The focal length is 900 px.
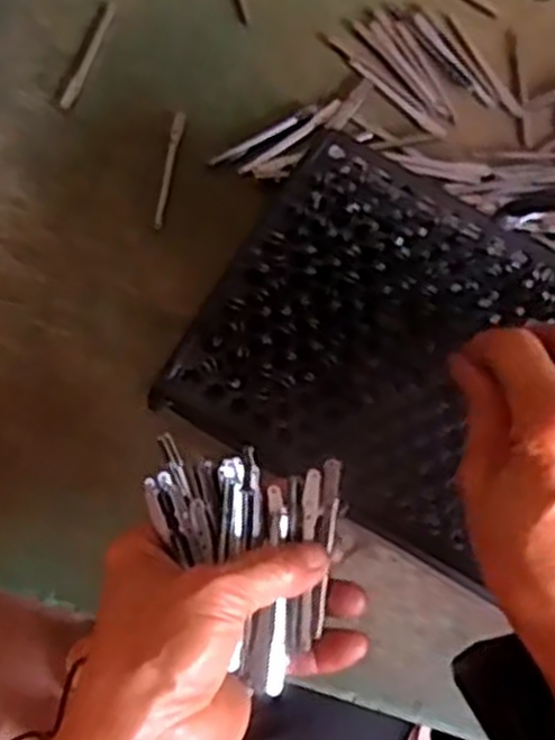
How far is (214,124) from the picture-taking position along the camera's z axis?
48.5 centimetres

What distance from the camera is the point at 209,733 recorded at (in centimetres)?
29.3

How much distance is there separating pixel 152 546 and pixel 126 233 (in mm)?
197

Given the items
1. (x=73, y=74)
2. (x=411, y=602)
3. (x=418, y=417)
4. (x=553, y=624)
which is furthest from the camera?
(x=73, y=74)

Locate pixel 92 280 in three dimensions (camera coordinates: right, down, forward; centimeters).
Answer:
(-9.5, -4.6, 45.8)

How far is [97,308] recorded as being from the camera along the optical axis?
0.455m

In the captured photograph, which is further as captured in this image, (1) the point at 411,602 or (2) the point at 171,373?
(1) the point at 411,602

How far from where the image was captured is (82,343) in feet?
1.473

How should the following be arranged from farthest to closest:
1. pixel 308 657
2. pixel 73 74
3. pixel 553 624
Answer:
1. pixel 73 74
2. pixel 308 657
3. pixel 553 624

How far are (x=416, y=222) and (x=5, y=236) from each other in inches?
8.25

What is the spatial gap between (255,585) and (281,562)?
1.5cm

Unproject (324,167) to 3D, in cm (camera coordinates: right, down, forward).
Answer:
(2.0, -8.9, 40.5)

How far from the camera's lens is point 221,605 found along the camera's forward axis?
0.294 meters

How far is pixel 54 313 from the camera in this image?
451 millimetres

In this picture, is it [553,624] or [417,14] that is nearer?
[553,624]

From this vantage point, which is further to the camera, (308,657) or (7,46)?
(7,46)

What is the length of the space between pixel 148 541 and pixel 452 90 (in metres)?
0.310

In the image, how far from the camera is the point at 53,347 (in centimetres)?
44.5

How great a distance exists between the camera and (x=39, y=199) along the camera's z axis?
1.532 ft

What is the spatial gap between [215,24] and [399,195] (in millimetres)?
174

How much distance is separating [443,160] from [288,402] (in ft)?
0.618

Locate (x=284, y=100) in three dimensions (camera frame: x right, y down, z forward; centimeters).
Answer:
(0.3, -14.5, 49.2)

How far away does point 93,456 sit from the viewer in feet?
1.412
